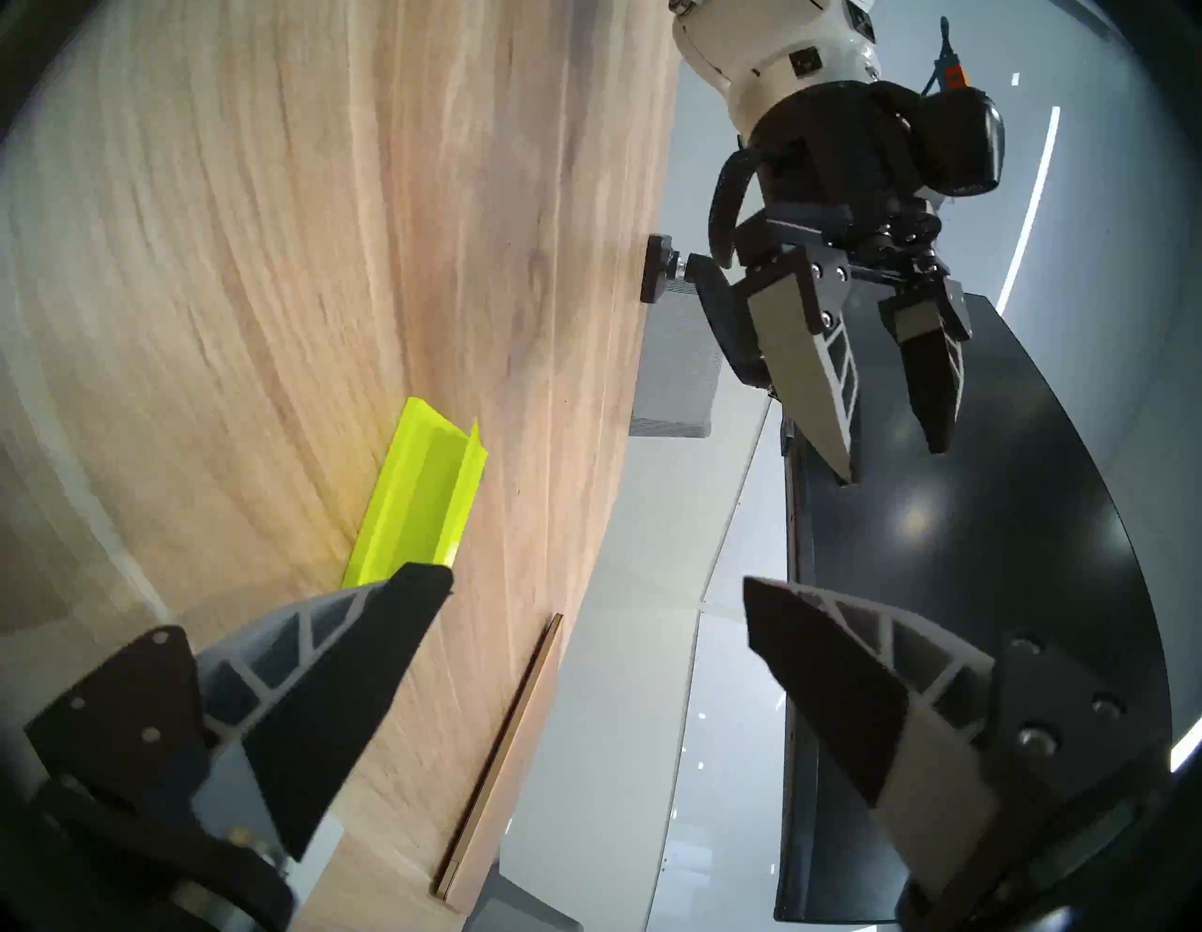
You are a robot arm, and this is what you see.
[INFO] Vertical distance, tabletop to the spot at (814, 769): 23 cm
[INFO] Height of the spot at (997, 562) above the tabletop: 38 cm
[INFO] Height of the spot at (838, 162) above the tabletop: 14 cm
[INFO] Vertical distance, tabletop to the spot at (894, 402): 33 cm
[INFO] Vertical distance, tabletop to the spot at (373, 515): 0 cm
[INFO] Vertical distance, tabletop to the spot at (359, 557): 0 cm
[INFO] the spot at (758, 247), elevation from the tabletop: 11 cm
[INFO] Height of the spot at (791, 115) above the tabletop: 12 cm
